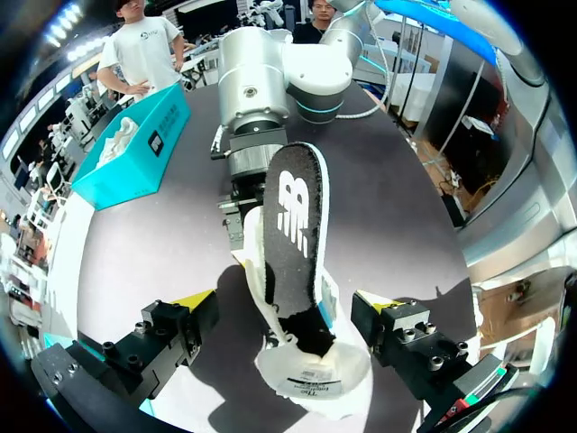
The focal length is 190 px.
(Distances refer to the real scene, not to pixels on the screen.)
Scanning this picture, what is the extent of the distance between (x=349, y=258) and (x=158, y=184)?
1.456 ft

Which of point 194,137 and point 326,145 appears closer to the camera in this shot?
point 326,145

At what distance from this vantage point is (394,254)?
0.277 meters

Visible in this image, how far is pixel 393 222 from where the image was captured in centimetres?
30.4

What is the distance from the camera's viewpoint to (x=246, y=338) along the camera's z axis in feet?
0.771

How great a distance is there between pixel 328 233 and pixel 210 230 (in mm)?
204

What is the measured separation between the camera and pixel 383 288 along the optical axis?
25.4 centimetres

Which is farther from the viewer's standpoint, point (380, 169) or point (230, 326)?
point (380, 169)

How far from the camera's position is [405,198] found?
0.325 m

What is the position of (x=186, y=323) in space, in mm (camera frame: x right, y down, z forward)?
(-45, 46, 68)

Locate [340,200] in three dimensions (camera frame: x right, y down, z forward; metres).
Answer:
(0.096, -0.036, 0.331)

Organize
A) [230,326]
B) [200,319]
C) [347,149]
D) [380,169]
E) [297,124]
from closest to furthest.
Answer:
1. [200,319]
2. [230,326]
3. [380,169]
4. [347,149]
5. [297,124]

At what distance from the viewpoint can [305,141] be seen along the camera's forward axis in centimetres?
41.3

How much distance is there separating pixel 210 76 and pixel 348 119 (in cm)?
223.0

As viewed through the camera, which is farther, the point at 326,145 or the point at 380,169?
the point at 326,145

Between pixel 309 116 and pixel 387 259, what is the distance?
29.7 cm

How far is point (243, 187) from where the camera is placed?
0.771ft

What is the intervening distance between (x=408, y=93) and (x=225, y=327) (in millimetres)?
1997

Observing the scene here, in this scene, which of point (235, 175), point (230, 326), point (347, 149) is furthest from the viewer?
point (347, 149)

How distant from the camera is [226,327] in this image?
0.800 ft

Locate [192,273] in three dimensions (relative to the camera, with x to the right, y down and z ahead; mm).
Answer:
(-158, 89, 285)

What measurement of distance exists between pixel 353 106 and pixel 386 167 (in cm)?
26.6

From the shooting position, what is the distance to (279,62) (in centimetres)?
20.6
